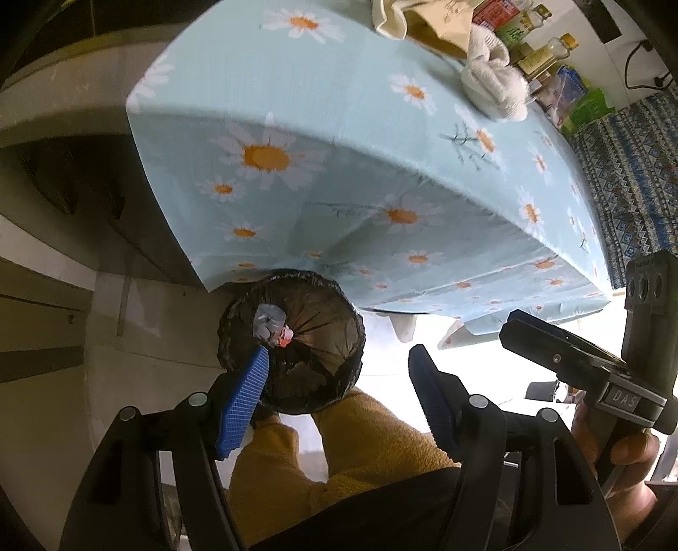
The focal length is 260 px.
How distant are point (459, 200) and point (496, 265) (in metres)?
0.154

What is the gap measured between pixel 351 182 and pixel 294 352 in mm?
453

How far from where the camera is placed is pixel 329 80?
0.116 meters

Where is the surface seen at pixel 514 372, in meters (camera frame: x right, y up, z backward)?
(1.206, -0.619, -1.450)

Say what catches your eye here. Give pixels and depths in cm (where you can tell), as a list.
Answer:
- black liner (293,343): 55.0 cm
- light-blue daisy cloth (381,169): 13.2 cm
- clear plastic bag (271,324)

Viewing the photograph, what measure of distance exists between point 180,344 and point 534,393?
7.040ft

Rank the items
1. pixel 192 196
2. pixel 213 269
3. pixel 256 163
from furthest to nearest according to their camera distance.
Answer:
pixel 213 269 > pixel 192 196 > pixel 256 163

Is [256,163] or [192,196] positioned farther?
[192,196]

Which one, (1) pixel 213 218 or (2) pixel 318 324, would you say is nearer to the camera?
(1) pixel 213 218

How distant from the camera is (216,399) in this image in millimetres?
76

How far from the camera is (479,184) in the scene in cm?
15.1

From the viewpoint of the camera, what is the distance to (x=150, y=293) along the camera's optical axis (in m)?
0.748

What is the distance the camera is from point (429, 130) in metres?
0.140

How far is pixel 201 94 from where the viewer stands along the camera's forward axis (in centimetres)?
8.7

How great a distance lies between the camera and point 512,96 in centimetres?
14.1

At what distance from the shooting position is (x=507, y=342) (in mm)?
191

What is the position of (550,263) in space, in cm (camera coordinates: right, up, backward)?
(24.4, 2.3, -23.1)

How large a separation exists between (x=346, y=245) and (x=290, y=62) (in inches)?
7.21
